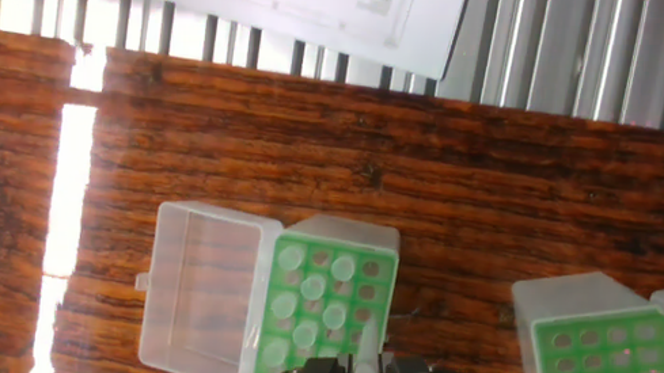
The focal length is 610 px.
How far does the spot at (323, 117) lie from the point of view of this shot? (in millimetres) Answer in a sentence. That's 550 mm.
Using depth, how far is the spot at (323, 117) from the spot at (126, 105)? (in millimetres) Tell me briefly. Roughly 180 mm.
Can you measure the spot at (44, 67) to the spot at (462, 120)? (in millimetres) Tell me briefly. Somewhere around 381 mm.
